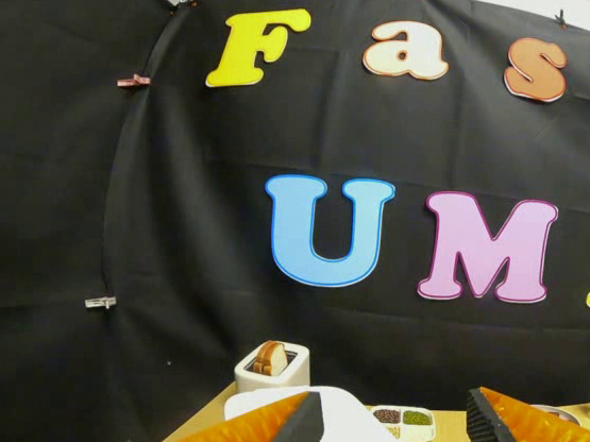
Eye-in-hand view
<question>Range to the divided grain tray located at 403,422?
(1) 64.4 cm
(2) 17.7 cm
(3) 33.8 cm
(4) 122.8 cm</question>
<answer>1</answer>
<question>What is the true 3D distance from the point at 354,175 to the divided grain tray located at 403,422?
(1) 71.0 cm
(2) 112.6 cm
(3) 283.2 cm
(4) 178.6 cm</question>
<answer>1</answer>
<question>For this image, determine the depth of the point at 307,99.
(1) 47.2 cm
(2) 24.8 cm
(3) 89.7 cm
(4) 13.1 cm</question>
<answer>3</answer>
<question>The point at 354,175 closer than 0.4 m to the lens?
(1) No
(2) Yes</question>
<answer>1</answer>
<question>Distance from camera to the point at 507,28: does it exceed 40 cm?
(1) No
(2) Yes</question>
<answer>2</answer>
